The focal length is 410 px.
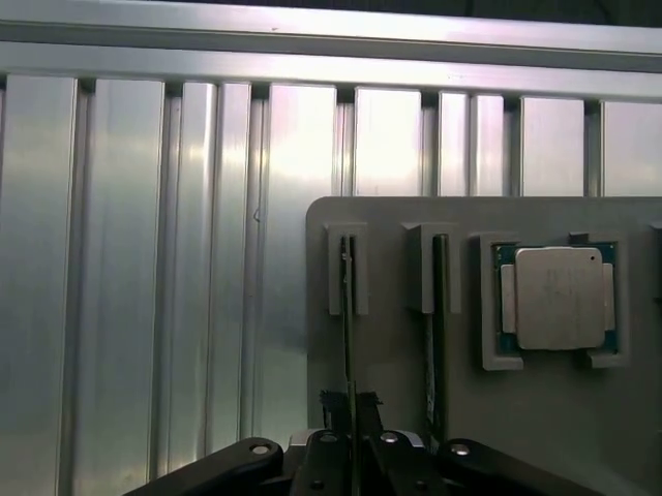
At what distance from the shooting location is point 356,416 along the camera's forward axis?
0.128m

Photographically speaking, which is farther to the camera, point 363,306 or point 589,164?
point 589,164

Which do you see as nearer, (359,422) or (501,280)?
(359,422)

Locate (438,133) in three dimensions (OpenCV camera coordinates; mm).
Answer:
(51, -56, 192)

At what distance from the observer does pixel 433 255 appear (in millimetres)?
160

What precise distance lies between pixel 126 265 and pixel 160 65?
93mm

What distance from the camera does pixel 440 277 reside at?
156 mm

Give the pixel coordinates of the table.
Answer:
(155, 258)

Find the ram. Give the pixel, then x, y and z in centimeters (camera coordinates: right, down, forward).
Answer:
(349, 310), at (0.7, 2.2, 15.5)

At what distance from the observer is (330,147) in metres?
0.188

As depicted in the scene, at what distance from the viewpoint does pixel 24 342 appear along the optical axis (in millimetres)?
179

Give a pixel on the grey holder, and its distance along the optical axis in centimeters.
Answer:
(392, 363), 17.8 centimeters

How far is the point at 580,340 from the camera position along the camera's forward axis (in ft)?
0.552

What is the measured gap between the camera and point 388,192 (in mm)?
188

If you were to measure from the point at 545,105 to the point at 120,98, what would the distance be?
20.0 cm

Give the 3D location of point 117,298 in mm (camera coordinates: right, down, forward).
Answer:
(-96, 20, 182)

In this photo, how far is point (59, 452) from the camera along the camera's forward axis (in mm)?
178

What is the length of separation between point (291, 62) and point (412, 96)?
0.194ft

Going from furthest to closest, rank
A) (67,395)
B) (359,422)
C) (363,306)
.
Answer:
(67,395)
(363,306)
(359,422)

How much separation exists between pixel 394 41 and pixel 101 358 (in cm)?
19.9
